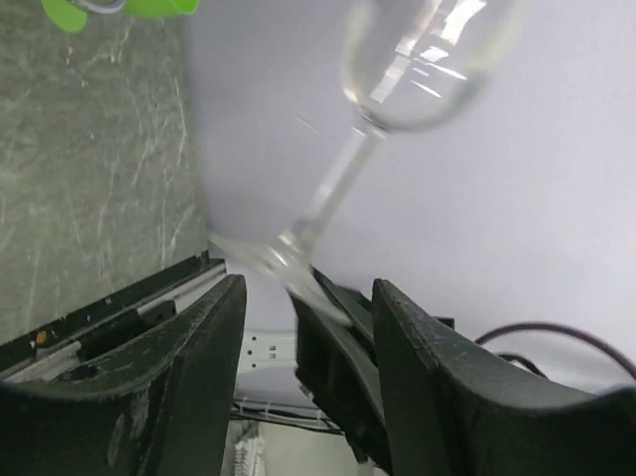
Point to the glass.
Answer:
(434,36)

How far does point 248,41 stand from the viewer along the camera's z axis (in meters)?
0.827

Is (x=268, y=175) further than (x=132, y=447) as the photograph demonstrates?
Yes

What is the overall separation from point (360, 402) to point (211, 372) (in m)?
0.168

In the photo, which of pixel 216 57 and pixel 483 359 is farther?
pixel 216 57

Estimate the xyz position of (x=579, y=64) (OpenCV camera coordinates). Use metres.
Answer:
(0.394, -0.261, 0.703)

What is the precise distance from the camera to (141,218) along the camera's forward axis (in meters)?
0.702

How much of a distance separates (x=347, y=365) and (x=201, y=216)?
0.666 metres

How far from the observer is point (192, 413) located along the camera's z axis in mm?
89

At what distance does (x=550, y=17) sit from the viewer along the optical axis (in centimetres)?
69.6

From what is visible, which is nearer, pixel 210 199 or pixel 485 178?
pixel 485 178

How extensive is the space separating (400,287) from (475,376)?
801 mm

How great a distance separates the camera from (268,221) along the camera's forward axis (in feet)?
2.915

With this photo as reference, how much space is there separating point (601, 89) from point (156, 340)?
2.633 feet

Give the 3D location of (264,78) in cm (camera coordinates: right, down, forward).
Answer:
(-9.5, -28.5, 83.3)

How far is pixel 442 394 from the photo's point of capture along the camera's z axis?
0.246 ft

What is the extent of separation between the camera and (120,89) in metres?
0.660

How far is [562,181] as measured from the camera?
2.465ft
